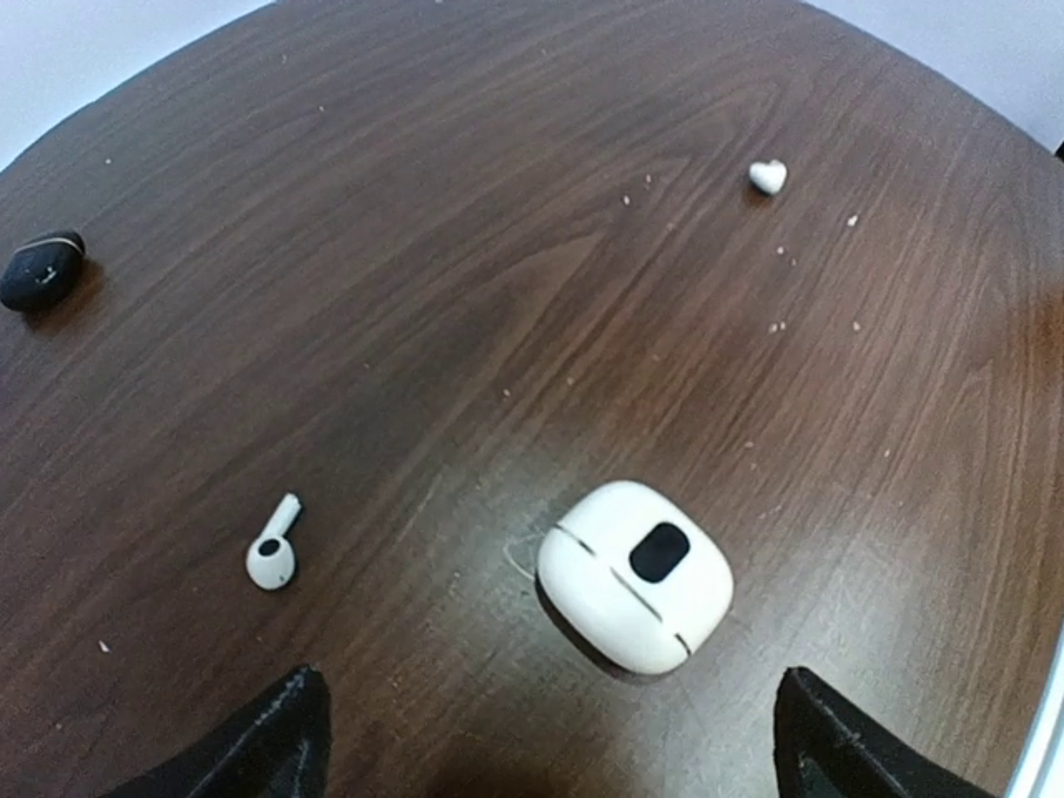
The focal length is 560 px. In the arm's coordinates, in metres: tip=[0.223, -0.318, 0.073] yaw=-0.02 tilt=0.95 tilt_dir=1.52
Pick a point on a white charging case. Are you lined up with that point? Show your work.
White charging case: pixel (634, 574)
Spot straight below the gripper: (541, 708)
Error right in the picture ≈ 0.023 m
Error up in the picture ≈ 0.035 m
Picture right, in the arm's axes = (cos(yaw), sin(yaw)) = (cos(-0.02), sin(-0.02)) = (1.000, -0.020)
Picture up, in the arm's axes = (-sin(yaw), cos(yaw)) = (0.020, 1.000)
Move = error right × picture right + error up × picture up = 0.023 × (1.000, -0.020) + 0.035 × (0.020, 1.000) = (0.024, 0.035) m
Target = tip + move = (0.223, -0.318) + (0.024, 0.035) = (0.247, -0.283) m
Length of the move = √(0.024² + 0.035²) = 0.042 m
Lined up (within 0.02 m)? 0.042 ≥ 0.02, so no
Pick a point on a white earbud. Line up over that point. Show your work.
White earbud: pixel (271, 557)
Spot straight below the gripper: (541, 708)
Error right in the picture ≈ -0.080 m
Error up in the picture ≈ 0.036 m
Picture right, in the arm's axes = (cos(yaw), sin(yaw)) = (cos(-0.02), sin(-0.02)) = (1.000, -0.020)
Picture up, in the arm's axes = (-sin(yaw), cos(yaw)) = (0.020, 1.000)
Move = error right × picture right + error up × picture up = -0.080 × (1.000, -0.020) + 0.036 × (0.020, 1.000) = (-0.079, 0.038) m
Target = tip + move = (0.223, -0.318) + (-0.079, 0.038) = (0.144, -0.280) m
Length of the move = √((-0.079)² + 0.038²) = 0.088 m
Already lined up (within 0.02 m)? 0.088 ≥ 0.02, so no
